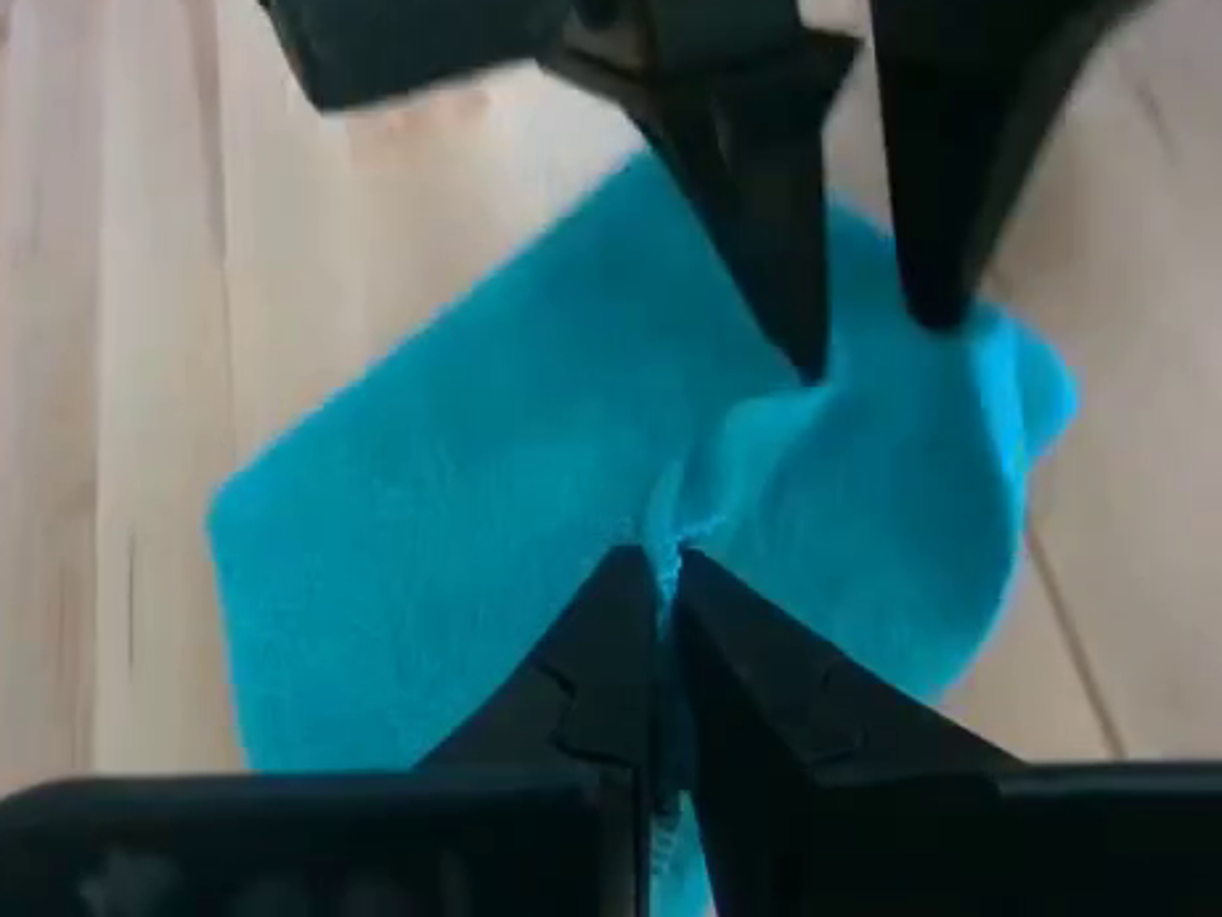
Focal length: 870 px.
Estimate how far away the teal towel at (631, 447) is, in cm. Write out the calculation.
Real span ≈ 20.3 cm
Edge pixels: (217, 502), (1071, 390)
Apparent span = sqrt((1071 - 217)^2 + (502 - 390)^2) = 861 px
Distance = focal length * real span / apparent span = 870 * 20.3 / 861 = 20.5 cm
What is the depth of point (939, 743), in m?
0.06
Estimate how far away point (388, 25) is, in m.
0.09
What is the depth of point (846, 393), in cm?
18.0
